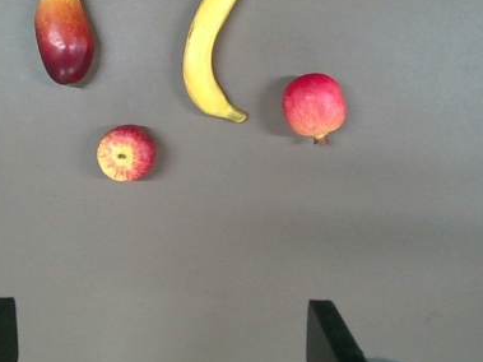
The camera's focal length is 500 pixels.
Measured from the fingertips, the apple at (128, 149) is 43.4 centimeters away.
